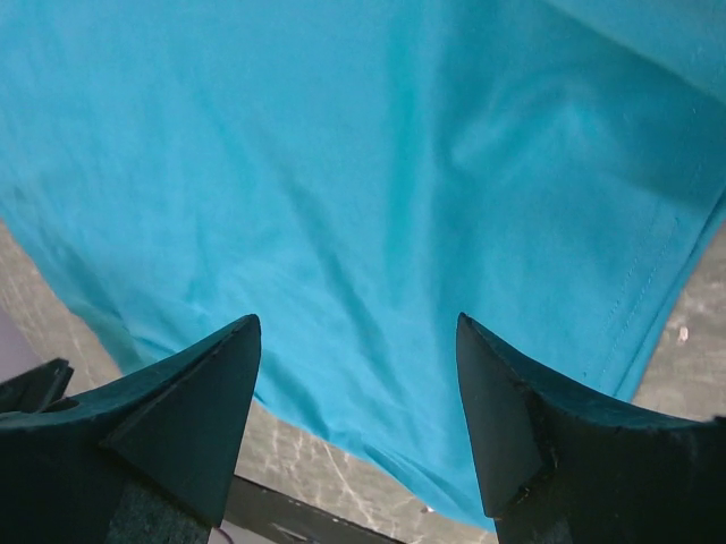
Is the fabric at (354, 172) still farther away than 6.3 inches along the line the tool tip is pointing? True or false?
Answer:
False.
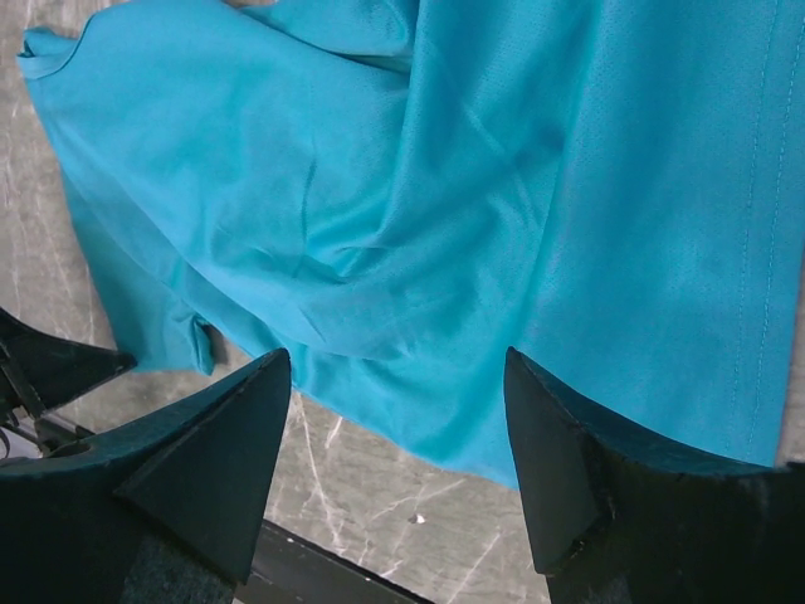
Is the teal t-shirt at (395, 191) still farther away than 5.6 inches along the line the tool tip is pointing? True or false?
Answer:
False.
